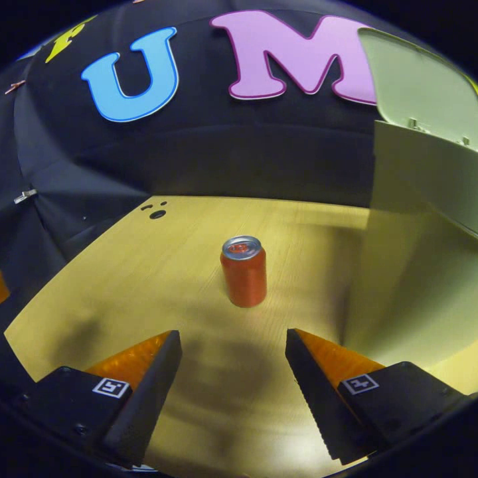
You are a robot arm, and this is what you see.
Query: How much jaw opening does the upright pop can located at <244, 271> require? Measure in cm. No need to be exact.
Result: It measures about 6 centimetres.
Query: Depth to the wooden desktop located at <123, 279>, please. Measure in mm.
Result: 445 millimetres, roughly.
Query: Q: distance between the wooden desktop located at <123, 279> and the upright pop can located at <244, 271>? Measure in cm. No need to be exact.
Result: It's about 32 centimetres.
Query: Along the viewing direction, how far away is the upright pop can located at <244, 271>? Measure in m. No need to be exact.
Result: Its depth is about 0.27 metres.
